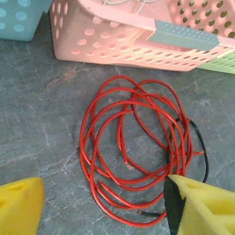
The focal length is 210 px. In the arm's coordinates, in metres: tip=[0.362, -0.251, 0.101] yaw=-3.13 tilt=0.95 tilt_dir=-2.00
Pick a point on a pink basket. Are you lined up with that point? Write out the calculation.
Pink basket: at (108, 43)
Going straight down, the gripper lands at: (50, 189)
Offset right in the picture ~ 0.028 m
Offset up in the picture ~ 0.120 m
Picture right, in the arm's axes = (cos(yaw), sin(yaw)) = (cos(-3.13), sin(-3.13)) = (-1.000, -0.012)
Picture up, in the arm's axes = (-sin(yaw), cos(yaw)) = (0.012, -1.000)
Move = offset right * picture right + offset up * picture up = 0.028 * (-1.000, -0.012) + 0.120 * (0.012, -1.000) = (-0.027, -0.120) m
Goal = tip + move = (0.362, -0.251) + (-0.027, -0.120) = (0.335, -0.371) m
Distance to move = sqrt((-0.027)**2 + (-0.120)**2) = 0.123 m
Lined up (within 0.02 m)? 0.123 >= 0.02, so no
